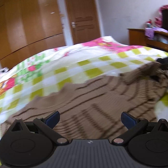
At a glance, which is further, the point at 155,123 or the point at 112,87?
the point at 112,87

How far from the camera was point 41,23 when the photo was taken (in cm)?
156.5

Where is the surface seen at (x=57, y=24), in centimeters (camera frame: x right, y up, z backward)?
(-57.0, 126.2, -172.2)

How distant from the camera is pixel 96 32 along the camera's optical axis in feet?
8.526

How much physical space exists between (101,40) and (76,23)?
1876 millimetres

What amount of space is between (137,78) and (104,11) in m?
2.792

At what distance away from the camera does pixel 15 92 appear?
1.092ft

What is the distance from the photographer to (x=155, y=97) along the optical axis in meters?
0.173

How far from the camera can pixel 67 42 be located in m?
2.437

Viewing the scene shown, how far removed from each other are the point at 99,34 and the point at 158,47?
2179mm

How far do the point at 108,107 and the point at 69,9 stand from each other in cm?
280.5

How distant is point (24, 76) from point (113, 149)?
1.621ft

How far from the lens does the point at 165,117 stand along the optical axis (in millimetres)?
134

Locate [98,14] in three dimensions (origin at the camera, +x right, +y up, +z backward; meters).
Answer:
(0.404, 2.114, -2.336)

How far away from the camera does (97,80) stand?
283 millimetres

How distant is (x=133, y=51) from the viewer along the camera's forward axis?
464 millimetres

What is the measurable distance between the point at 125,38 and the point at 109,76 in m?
2.109

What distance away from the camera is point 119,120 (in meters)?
0.163

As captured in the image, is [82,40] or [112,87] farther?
[82,40]

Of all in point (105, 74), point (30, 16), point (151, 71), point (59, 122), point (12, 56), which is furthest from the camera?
point (12, 56)

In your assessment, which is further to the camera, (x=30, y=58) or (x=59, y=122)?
(x=30, y=58)

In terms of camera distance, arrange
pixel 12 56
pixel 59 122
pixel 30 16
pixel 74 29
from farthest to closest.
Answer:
pixel 74 29, pixel 12 56, pixel 30 16, pixel 59 122

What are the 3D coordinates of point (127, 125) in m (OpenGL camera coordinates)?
(0.055, -0.054, -0.107)
